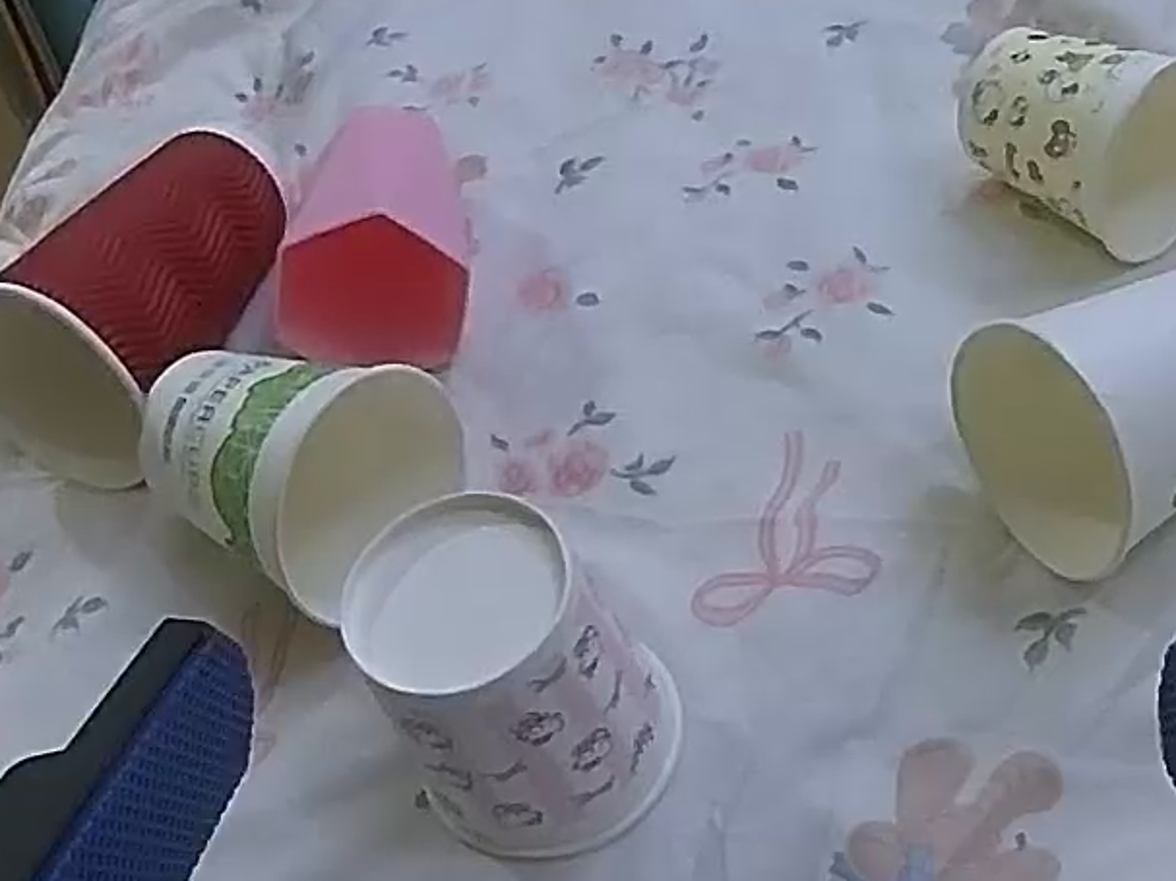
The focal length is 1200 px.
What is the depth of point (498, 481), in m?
0.35
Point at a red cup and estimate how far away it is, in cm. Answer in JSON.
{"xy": [124, 303], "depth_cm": 34.4}
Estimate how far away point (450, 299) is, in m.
0.37
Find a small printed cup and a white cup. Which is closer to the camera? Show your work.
Small printed cup: pixel (1093, 138), depth ≈ 34.8 cm
White cup: pixel (1122, 409), depth ≈ 25.9 cm
Comparison: 25.9 < 34.8
Answer: white cup
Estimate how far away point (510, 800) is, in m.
0.25
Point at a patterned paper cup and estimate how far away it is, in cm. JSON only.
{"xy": [512, 680], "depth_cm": 22.9}
